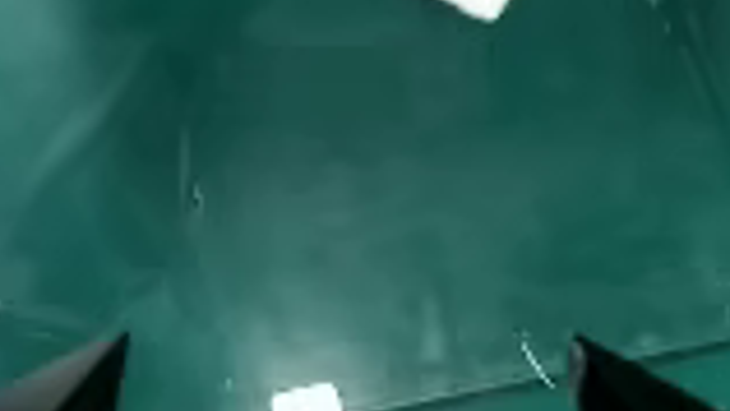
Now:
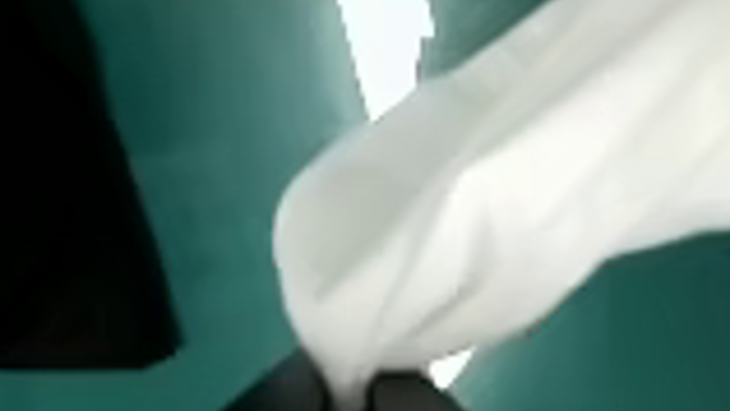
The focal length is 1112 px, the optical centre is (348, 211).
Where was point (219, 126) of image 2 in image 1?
out of view
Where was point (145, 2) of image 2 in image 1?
out of view
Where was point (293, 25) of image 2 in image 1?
out of view
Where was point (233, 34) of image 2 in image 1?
out of view
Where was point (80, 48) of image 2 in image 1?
out of view
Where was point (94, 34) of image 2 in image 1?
out of view
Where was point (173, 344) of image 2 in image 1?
out of view
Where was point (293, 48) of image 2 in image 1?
out of view
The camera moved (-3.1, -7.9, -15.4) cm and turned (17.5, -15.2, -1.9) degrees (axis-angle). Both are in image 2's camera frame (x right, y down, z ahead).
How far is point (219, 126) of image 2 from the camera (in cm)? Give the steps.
In image 1: out of view, so can't triangulate
Estimated depth ≈ 38.7 cm
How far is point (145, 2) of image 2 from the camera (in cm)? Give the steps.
In image 1: out of view, so can't triangulate
Estimated depth ≈ 38.5 cm
